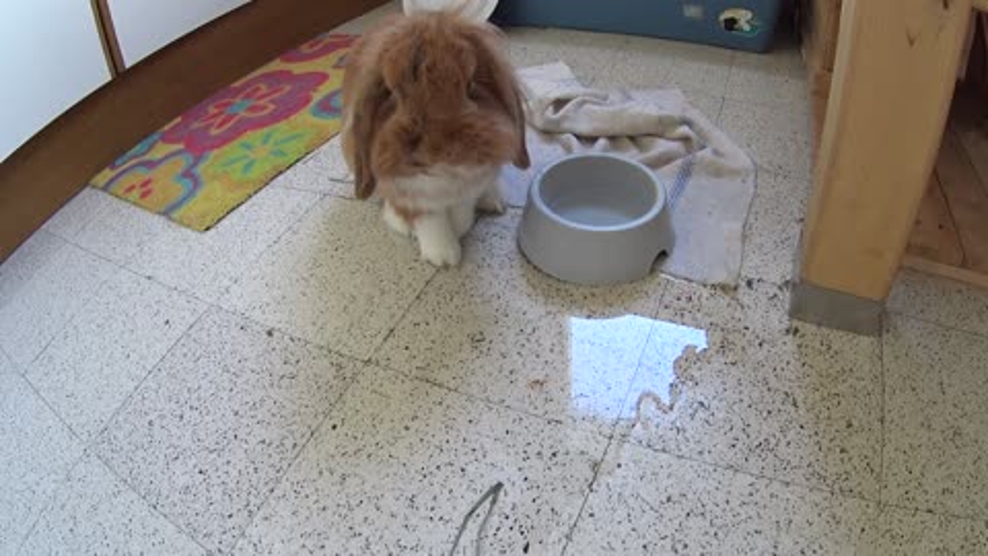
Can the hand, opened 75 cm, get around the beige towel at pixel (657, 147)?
Yep.
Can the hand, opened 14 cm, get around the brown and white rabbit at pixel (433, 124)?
Nope.
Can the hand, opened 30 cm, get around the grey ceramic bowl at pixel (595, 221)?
Yep.
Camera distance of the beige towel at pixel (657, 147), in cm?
145.9
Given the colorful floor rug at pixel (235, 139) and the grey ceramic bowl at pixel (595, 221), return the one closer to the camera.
grey ceramic bowl
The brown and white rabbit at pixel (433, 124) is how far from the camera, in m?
1.125
